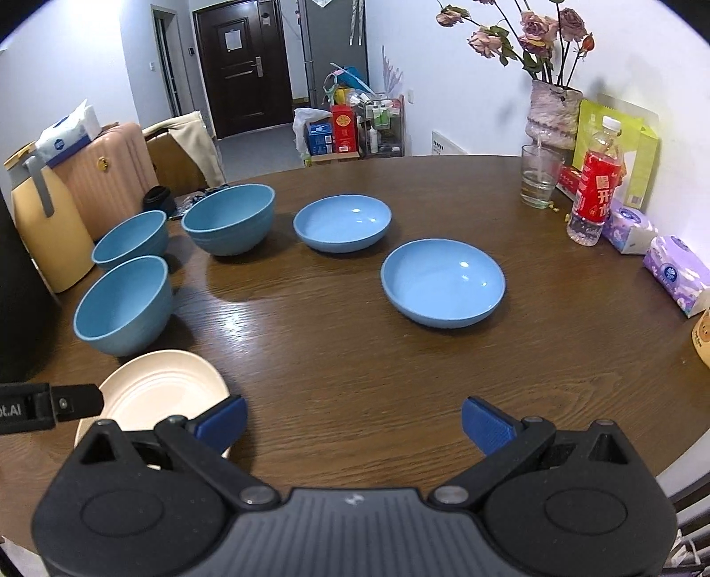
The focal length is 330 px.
Of pixel (545,114) and the red-labelled bottle at (595,195), the more remote from the camera is pixel (545,114).
The camera is separated from pixel (550,455) by 0.07 m.
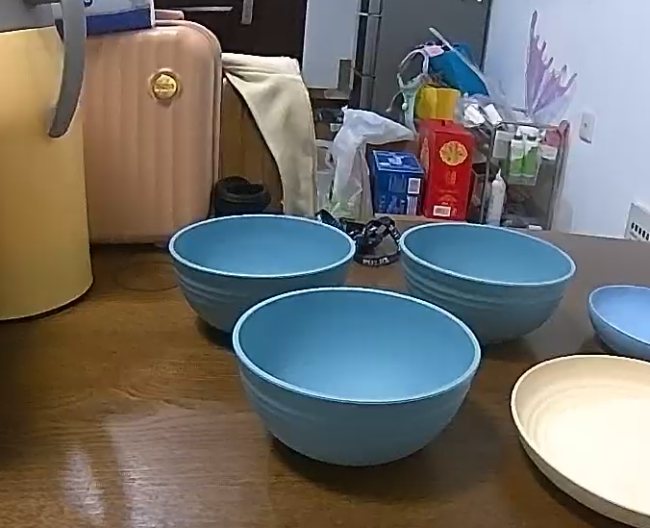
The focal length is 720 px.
Of pixel (384,353) and pixel (594,346), the more remote from the camera is pixel (594,346).
The camera is separated from the yellow jug at (14,149) by 0.54 m.
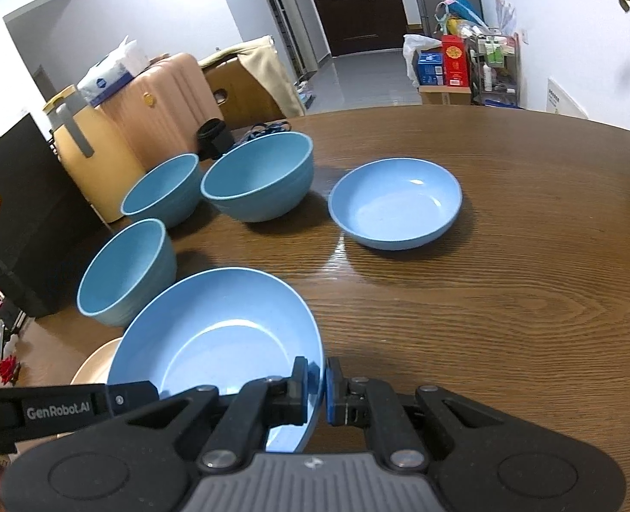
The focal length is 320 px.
Of pixel (263,369) and the table at (486,323), the more remote from the camera is the table at (486,323).
The camera is separated from pixel (393,55) by 3.57 m.
